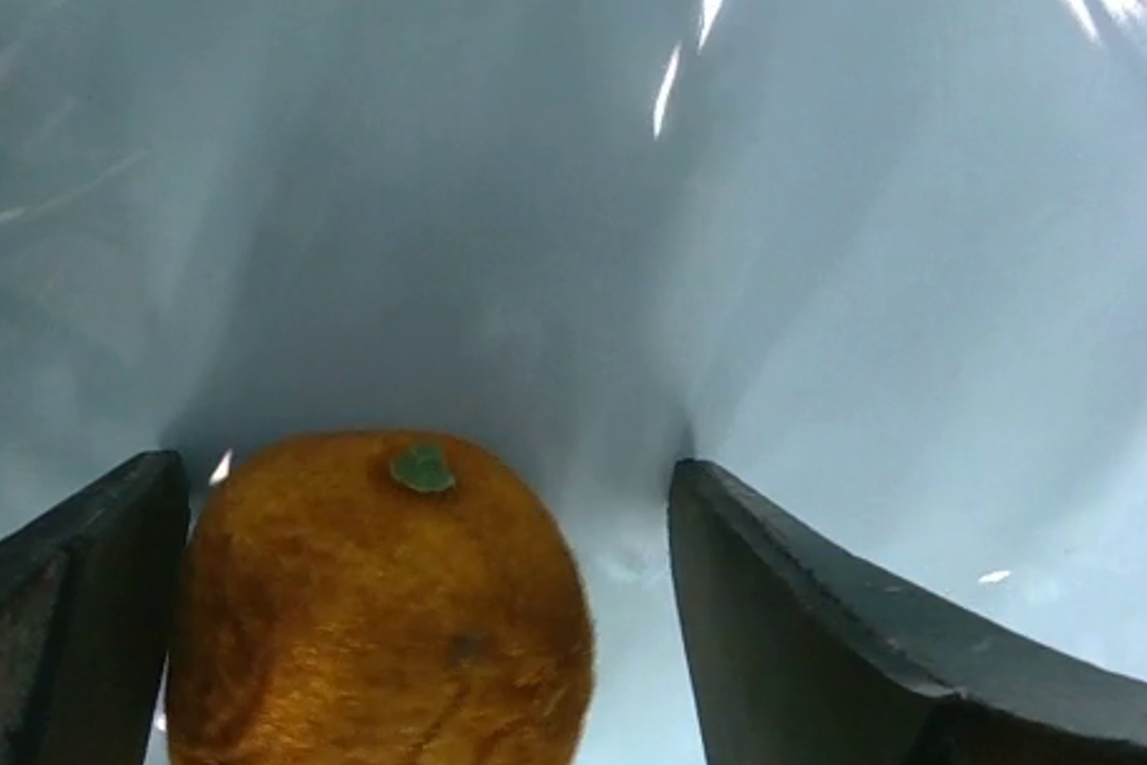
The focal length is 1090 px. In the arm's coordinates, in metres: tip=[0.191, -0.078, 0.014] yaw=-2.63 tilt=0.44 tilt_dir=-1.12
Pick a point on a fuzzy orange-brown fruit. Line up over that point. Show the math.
Fuzzy orange-brown fruit: pixel (381, 642)
Going straight down, the gripper lands at: (417, 488)
Error right in the image ≈ -0.005 m
Error up in the image ≈ 0.001 m
Image right, in the arm's axes = (cos(yaw), sin(yaw)) = (cos(-2.63), sin(-2.63)) = (-0.872, -0.490)
Image up, in the arm's axes = (-sin(yaw), cos(yaw)) = (0.490, -0.872)
Move = error right × image right + error up × image up = -0.005 × (-0.872, -0.490) + 0.001 × (0.490, -0.872) = (0.005, 0.002) m
Goal = tip + move = (0.191, -0.078) + (0.005, 0.002) = (0.196, -0.076) m
Length of the move = √(0.005² + 0.002²) = 0.005 m
Lined up to begin with (within 0.02 m)? 0.005 < 0.02, so yes
